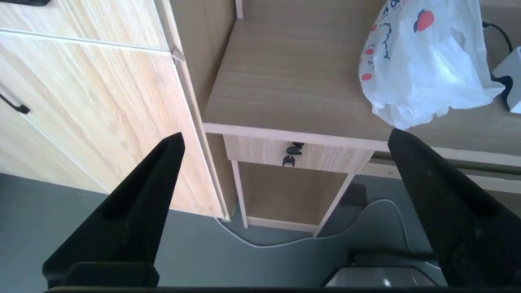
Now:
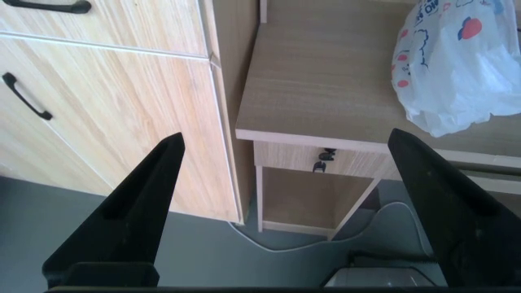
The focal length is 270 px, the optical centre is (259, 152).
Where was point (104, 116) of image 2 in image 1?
[79, 110]
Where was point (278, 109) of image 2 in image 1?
[246, 103]
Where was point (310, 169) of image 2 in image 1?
[281, 164]
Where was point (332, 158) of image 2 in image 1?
[300, 152]
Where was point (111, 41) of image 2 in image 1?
[74, 34]
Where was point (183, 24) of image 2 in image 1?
[141, 16]
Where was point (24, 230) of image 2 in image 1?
[12, 225]
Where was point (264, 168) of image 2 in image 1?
[240, 163]
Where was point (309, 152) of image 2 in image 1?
[279, 146]
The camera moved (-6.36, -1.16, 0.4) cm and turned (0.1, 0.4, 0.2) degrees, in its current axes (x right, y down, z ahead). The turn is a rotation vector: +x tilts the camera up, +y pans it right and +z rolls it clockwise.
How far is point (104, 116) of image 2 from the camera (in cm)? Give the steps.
Match in image 1: (79, 110)
Lens distortion: small
With the camera's turn undone = (79, 110) rotated by (-0.1, -0.4, -0.2) degrees = (76, 111)
Shift in x = 76 - 104 = -28 px
Pixels from centre = 76 - 259 = -183 px
Depth = (focal length × move right - pixels from centre × move ahead) / shift = (270 × (-6.36) - (-183) × 0.4) / (-28) = (-1717.2 - (-73.2)) / (-28) = -1644 / (-28) = 58.7 cm
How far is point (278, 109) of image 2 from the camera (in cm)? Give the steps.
Match in image 1: (246, 103)
Lens distortion: small
With the camera's turn undone = (246, 103) rotated by (-0.1, -0.4, -0.2) degrees = (244, 104)
Shift in x = 244 - 278 = -34 px
Pixels from centre = 244 - 259 = -15 px
Depth = (focal length × move right - pixels from centre × move ahead) / shift = (270 × (-6.36) - (-15) × 0.4) / (-34) = (-1717.2 - (-6)) / (-34) = -1711.2 / (-34) = 50.3 cm
